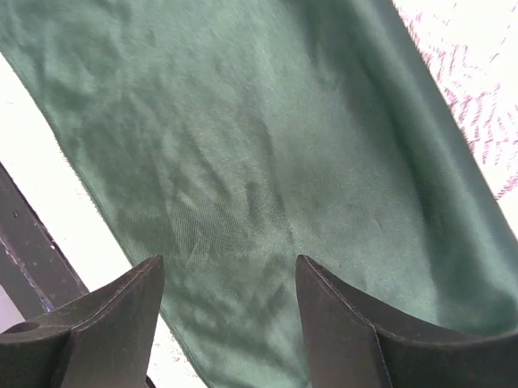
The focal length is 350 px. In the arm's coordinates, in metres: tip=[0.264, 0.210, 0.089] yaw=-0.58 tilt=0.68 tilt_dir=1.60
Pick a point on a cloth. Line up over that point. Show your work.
Cloth: at (241, 136)
Spot straight below the gripper: (283, 213)
Gap right in the image ≈ -0.027 m
Gap up in the image ≈ 0.045 m
Image right, in the arm's axes = (cos(yaw), sin(yaw)) = (cos(-0.58), sin(-0.58)) = (0.836, -0.548)
Image up, in the arm's axes = (-sin(yaw), cos(yaw)) = (0.548, 0.836)
Move = gap right · image right + gap up · image up = -0.027 · (0.836, -0.548) + 0.045 · (0.548, 0.836) = (0.002, 0.052) m
New position = tip + move = (0.264, 0.210) + (0.002, 0.052) = (0.266, 0.262) m
Length of the move = √(0.002² + 0.052²) = 0.052 m
Already lined up (within 0.02 m)? 0.052 ≥ 0.02, so no
